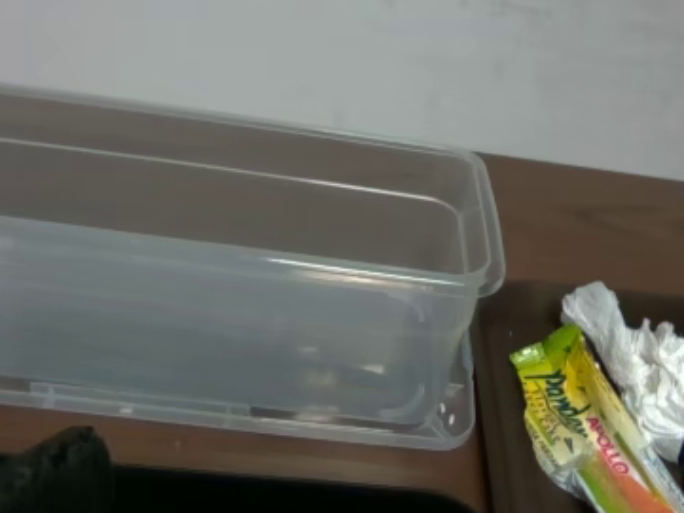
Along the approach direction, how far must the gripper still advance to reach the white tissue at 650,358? 20.6 cm.
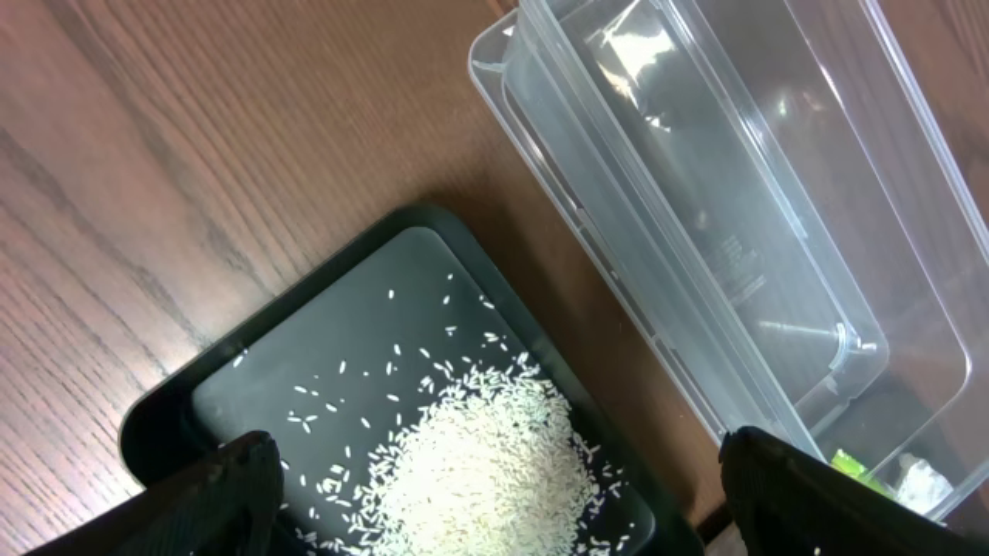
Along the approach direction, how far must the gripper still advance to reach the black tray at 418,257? 19.0 cm.
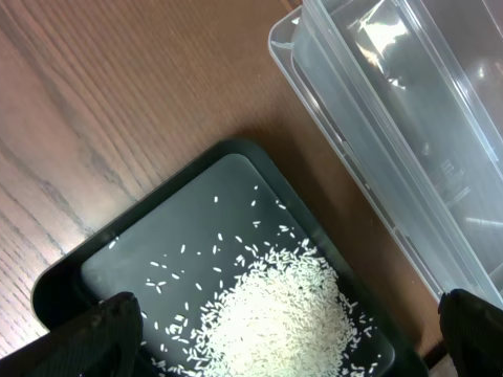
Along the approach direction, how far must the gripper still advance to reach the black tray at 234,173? 19.0 cm.
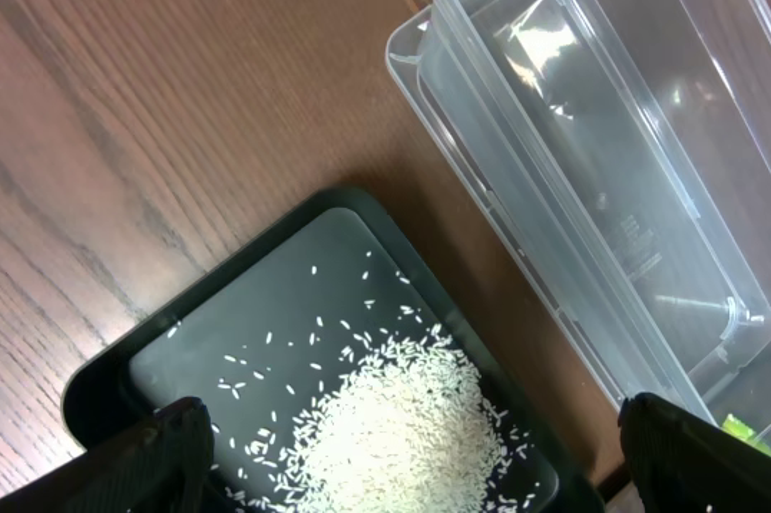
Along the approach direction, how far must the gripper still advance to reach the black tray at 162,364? 14.2 cm.
